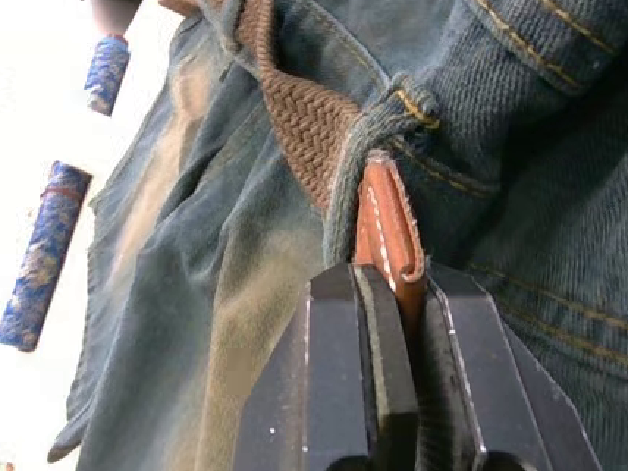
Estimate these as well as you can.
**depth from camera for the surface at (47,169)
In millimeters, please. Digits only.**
688

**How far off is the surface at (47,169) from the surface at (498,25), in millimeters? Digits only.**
675

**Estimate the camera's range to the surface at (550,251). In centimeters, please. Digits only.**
10.9

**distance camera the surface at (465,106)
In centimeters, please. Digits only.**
10.5

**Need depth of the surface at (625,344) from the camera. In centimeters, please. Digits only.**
9.1

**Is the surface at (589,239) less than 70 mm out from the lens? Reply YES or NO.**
NO

